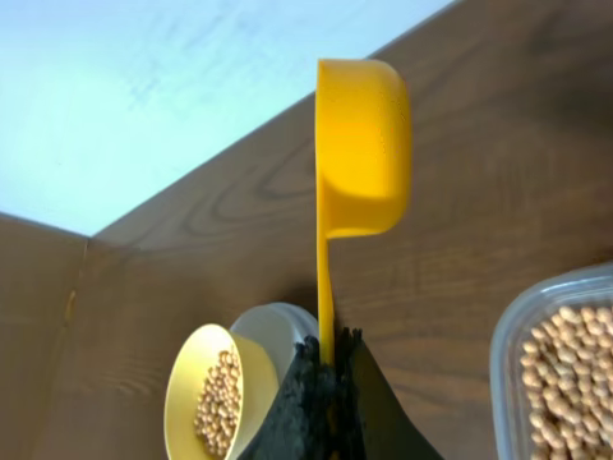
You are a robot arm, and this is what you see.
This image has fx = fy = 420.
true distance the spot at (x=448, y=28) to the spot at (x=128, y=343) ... 25 inches
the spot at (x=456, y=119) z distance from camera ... 13 inches
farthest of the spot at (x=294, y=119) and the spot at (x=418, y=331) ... the spot at (x=294, y=119)
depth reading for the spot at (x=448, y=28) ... 15 inches
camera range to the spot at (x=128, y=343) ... 27 inches
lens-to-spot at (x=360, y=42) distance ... 17 inches
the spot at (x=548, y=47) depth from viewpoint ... 12 inches
